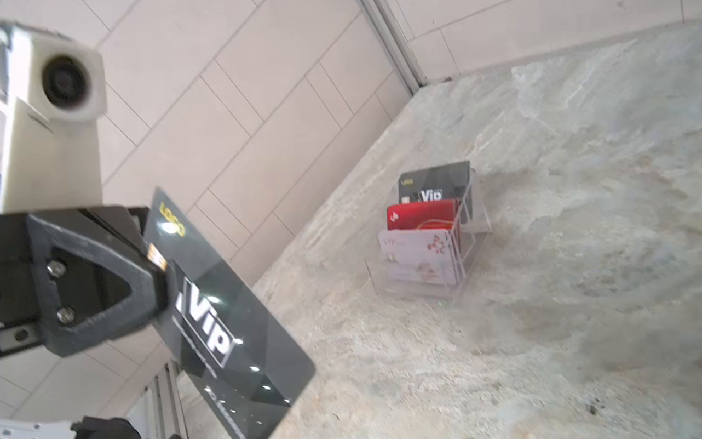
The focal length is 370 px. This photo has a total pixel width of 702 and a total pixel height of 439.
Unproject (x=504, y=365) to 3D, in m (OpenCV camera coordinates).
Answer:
(0.122, 0.115, 0.320)

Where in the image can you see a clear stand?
(416, 289)

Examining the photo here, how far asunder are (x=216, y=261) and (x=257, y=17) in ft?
2.213

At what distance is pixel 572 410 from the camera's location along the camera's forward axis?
10.79 inches

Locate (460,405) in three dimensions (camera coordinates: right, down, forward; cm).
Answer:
(8.9, 14.7, 31.3)

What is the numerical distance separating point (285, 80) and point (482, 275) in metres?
0.514

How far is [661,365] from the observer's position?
10.67 inches

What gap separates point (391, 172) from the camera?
0.649 m

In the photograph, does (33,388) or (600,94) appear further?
(33,388)

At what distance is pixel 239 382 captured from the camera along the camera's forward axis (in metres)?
0.117

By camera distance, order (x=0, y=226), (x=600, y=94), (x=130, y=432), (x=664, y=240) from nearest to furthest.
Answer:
(x=0, y=226), (x=664, y=240), (x=130, y=432), (x=600, y=94)

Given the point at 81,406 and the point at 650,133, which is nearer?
the point at 650,133

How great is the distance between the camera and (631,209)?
0.367 metres

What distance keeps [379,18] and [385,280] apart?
52.8cm

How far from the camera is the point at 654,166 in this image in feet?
1.266

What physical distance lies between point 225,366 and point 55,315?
0.336 ft

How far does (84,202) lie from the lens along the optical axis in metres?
0.184

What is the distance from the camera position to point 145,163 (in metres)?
0.616
